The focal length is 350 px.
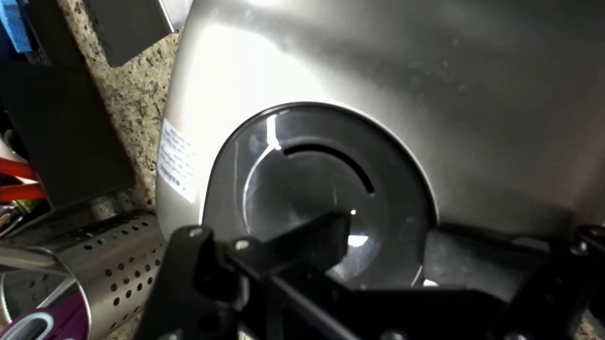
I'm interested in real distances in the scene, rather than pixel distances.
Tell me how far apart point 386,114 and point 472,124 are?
0.104 feet

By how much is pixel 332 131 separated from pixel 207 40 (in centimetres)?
7.0

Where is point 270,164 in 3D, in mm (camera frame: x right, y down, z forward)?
(-16, -3, 162)

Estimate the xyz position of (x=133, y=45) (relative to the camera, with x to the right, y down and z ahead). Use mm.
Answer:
(-204, -149, 412)

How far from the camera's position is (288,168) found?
0.160 metres

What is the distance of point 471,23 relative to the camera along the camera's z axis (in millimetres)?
127

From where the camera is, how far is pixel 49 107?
0.363 m

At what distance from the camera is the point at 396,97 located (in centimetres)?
13.6

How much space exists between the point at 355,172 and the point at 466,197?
4.5cm

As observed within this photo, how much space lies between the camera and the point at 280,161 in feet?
0.525

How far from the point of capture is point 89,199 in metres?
0.364

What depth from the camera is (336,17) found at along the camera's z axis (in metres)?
0.140

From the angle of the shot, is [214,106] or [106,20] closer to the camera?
[214,106]

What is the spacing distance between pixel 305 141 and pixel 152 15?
343mm

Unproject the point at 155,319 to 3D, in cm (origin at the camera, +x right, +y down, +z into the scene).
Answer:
(-3.5, 3.5, 8.2)

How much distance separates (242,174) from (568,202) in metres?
0.132

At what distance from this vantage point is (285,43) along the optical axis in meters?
0.145

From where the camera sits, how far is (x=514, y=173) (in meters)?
0.129

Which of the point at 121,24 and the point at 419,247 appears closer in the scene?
the point at 419,247

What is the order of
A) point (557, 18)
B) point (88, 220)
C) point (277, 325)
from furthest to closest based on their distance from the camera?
point (88, 220)
point (557, 18)
point (277, 325)

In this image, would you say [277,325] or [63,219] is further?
[63,219]

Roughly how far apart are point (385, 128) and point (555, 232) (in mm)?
72

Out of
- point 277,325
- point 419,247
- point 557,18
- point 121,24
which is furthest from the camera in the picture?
point 121,24
